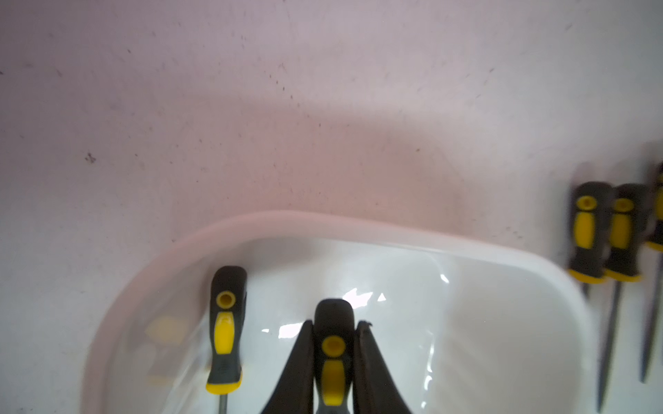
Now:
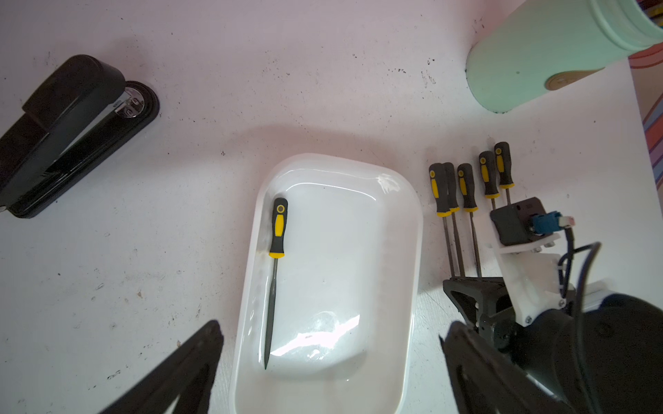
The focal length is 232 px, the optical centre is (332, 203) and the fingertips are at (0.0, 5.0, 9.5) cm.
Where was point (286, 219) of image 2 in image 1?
[242, 316]
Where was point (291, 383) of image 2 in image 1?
out of view
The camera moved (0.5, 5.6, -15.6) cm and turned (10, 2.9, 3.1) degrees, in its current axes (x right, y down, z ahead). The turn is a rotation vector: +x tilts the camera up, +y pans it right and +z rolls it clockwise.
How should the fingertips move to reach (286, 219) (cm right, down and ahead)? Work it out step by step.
Match in image 1: (242, 316)
Lens distortion: small
Corrected for the turn = (242, 316) rotated by (-10, -2.9, -3.1) degrees = (225, 381)
Shift in y = 381 - 219 = 162 px
Pixels from centre = 381 - 203 = 178 px
Depth = (focal length * move down - pixels from centre * move ahead) / shift = (232 * 5.6 - 178 * (-15.6)) / 162 = (1299.2 - (-2776.8)) / 162 = 4076 / 162 = 25.2 cm
Right of the camera = (x - centre x) * depth / focal length = (286 - 332) * 25.2 / 232 = -5.0 cm
Down from the camera = (y - centre y) * depth / focal length = (219 - 203) * 25.2 / 232 = 1.7 cm
From the fingertips = (right, down, depth) - fingertips = (-5.0, 1.7, 25.2) - (0.0, 5.0, 9.5) = (-5.0, -3.3, 15.7) cm
Between the fingers? no
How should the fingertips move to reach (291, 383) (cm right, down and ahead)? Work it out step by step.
Match in image 1: out of view, so can't triangulate
Depth by eye: about 25.3 cm
Right of the camera: about -4.5 cm
Down from the camera: about 18.4 cm
From the fingertips = (right, down, depth) - fingertips = (-4.5, 18.4, 25.3) - (0.0, 5.0, 9.5) = (-4.5, 13.4, 15.8) cm
Between the fingers? no
